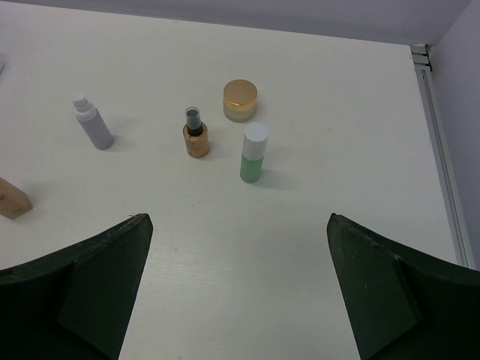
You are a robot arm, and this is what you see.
1. Would the grey bottle near (94, 124) survive a crop that discards the right half of the image?
yes
2. If motion from the tan bottle near (196, 139)'s position to the beige bottle near (11, 198)'s position continued one more equal step, would it end up to the right or left of the beige bottle near (11, 198)?
left
3. Are both of these false from the camera's view: 'the grey bottle near (94, 124) is right of the gripper' and 'the gripper is left of the grey bottle near (94, 124)'?
yes
4. Of the left or right border of the picture, which does the beige bottle near (11, 198) sit away from?
right
5. If rows were numbered upward starting from the bottom edge, which of the beige bottle near (11, 198) or the gold-lidded jar near (240, 100) would be in a higher-numbered row?
the gold-lidded jar
